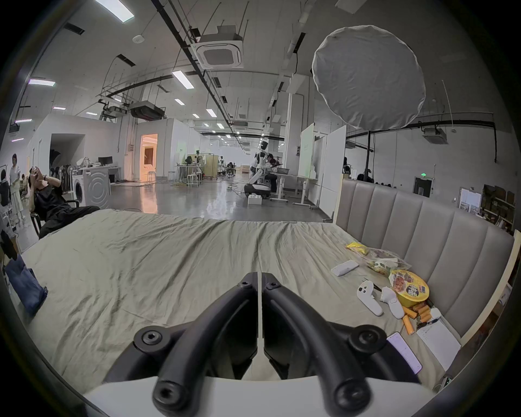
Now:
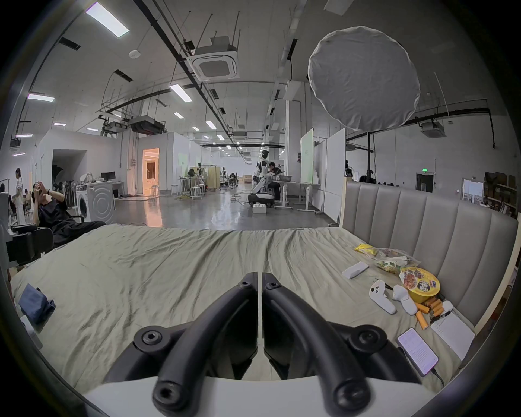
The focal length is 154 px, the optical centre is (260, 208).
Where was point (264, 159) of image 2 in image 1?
[262, 150]
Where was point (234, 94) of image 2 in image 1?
[237, 84]
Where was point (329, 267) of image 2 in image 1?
[319, 262]
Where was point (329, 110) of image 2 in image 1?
[331, 105]
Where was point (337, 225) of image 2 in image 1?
[331, 221]
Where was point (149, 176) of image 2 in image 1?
[146, 162]
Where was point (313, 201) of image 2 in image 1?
[309, 196]
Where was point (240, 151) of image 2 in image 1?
[239, 141]
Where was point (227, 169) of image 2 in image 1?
[225, 158]
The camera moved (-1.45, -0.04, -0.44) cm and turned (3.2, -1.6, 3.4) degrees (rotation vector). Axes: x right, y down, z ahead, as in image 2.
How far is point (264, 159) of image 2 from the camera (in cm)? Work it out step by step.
Match in image 1: (262, 150)
Lens distortion: small
Corrected for the turn = (262, 150) rotated by (-3.2, 1.6, -3.4) degrees = (263, 159)
Disparity in x = 263 - 264 = -1 px, too small to triangulate
Depth by eye: about 391.7 cm
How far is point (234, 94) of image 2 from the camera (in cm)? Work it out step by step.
Match in image 1: (237, 84)
Lens distortion: too large to triangulate
Depth by eye: about 539.8 cm
